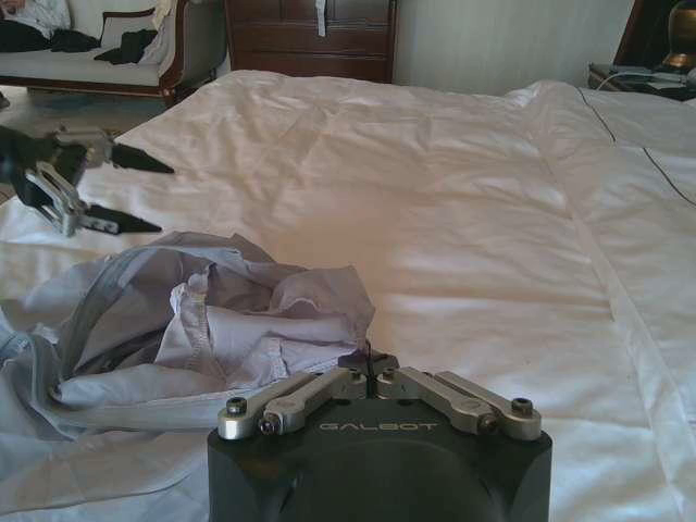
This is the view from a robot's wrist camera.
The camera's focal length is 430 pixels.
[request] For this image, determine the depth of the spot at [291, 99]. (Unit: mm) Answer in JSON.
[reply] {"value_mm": 1377}
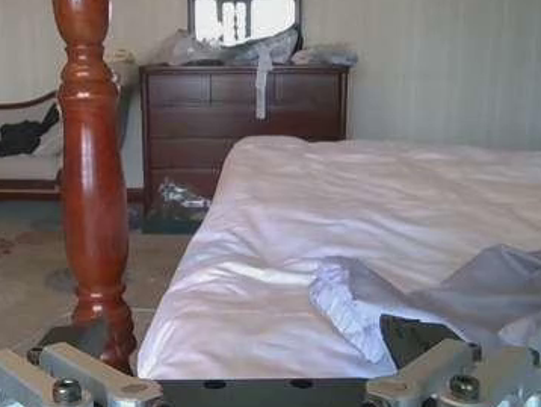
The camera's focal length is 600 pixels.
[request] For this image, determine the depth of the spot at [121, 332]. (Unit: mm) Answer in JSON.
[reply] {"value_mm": 897}
